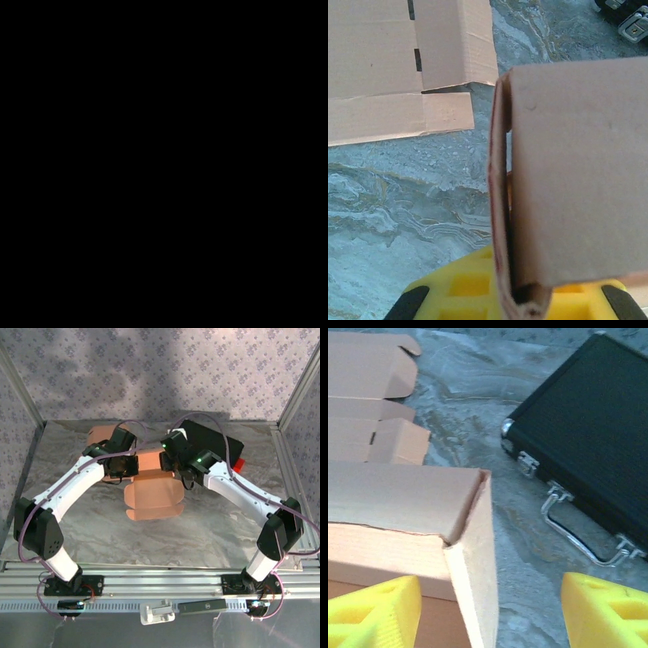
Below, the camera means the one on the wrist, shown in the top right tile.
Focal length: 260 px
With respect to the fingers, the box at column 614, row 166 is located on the right.
